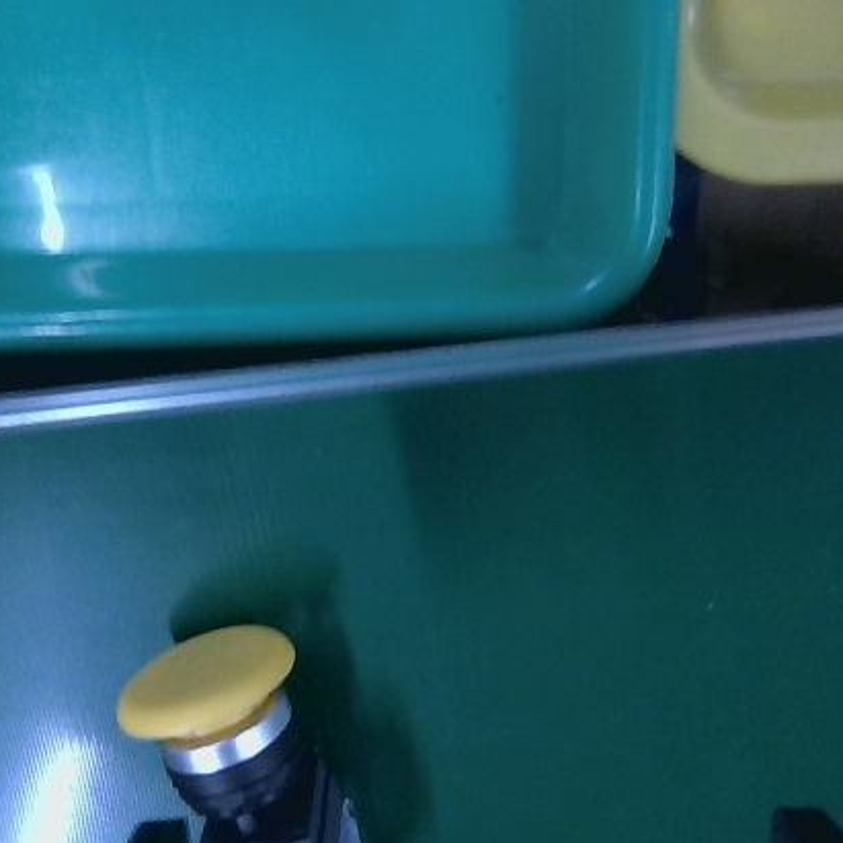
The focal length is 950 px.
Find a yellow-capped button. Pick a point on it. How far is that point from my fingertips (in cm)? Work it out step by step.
Where the fingertips would meet: at (474, 835), depth: about 16.0 cm
Yellow-capped button: at (210, 681), depth: about 19.1 cm
Ahead = object depth - fingertip depth = 19.1 - 16.0 = 3.1 cm
Right of the fingertips: about -5.1 cm
Down from the fingertips: about -2.0 cm
Total distance = sqrt(ahead^2 + right^2 + down^2) = sqrt(3.1^2 + (-5.1)^2 + (-2.0)^2) = 6.3 cm
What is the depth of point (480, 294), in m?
0.233
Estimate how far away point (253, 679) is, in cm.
19.1
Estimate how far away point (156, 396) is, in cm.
20.3
